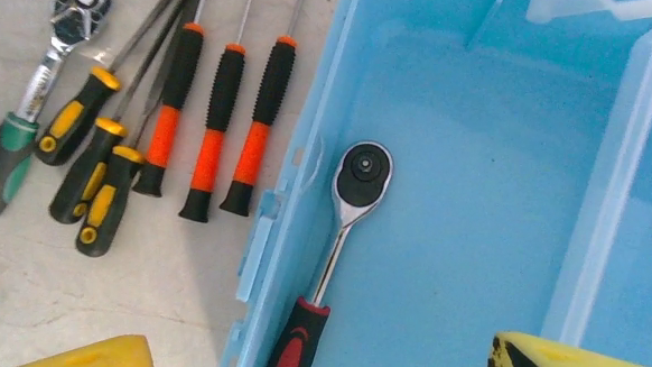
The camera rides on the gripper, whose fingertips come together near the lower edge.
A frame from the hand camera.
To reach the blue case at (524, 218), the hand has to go right.
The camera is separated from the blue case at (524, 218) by 0.22 metres.
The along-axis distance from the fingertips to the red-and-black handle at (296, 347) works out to 0.09 metres.
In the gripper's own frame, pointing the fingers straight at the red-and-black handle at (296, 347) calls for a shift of 0.01 metres to the left and 0.09 metres down.
